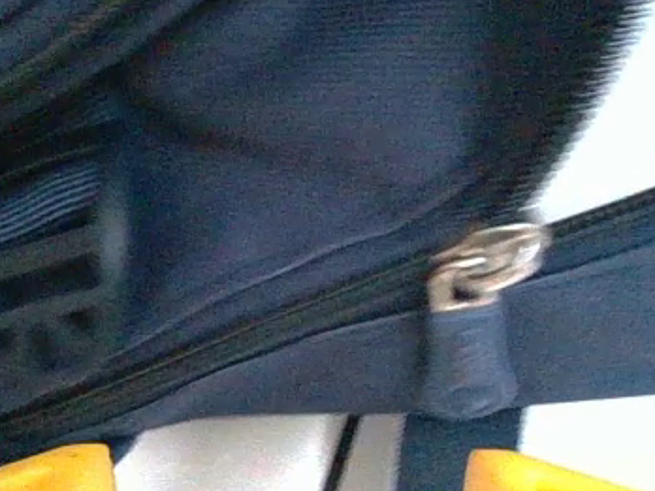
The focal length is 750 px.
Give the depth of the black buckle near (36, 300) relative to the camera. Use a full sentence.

The depth of the black buckle near (36, 300) is 0.11 metres.

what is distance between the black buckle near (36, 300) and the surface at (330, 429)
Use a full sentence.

The estimated distance from the surface at (330, 429) to the black buckle near (36, 300) is 0.10 metres.

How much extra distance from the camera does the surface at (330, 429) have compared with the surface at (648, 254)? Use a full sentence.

Taking the surface at (648, 254) as the reference, the surface at (330, 429) is farther away by 0.08 metres.

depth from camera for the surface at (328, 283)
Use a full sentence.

Seen from the camera, the surface at (328, 283) lies at a depth of 0.11 metres.

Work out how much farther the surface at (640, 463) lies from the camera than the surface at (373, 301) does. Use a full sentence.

Seen from the camera, the surface at (640, 463) lies further off than the surface at (373, 301) by about 0.07 metres.

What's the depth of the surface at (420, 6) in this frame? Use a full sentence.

Along the camera's viewing axis, the surface at (420, 6) is 0.10 metres out.

